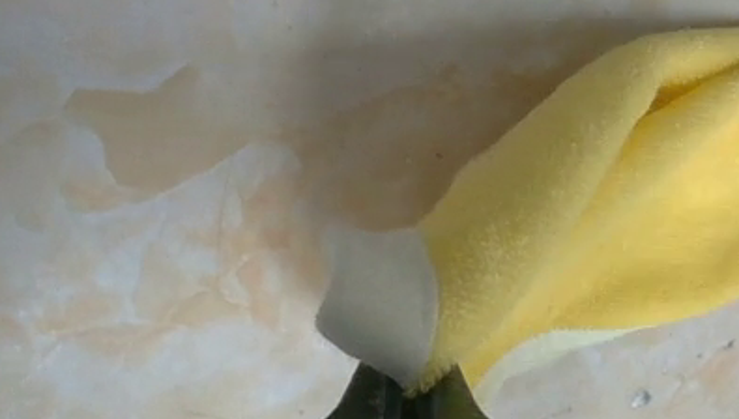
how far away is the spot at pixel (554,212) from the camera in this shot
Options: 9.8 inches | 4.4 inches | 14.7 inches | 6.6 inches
6.6 inches
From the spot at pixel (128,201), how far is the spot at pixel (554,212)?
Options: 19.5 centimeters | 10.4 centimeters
10.4 centimeters
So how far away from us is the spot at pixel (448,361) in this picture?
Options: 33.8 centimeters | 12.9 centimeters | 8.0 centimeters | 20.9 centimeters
12.9 centimeters
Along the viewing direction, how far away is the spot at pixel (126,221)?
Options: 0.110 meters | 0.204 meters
0.204 meters
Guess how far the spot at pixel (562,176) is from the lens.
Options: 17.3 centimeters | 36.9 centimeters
17.3 centimeters
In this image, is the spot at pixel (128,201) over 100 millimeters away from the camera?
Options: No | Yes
Yes
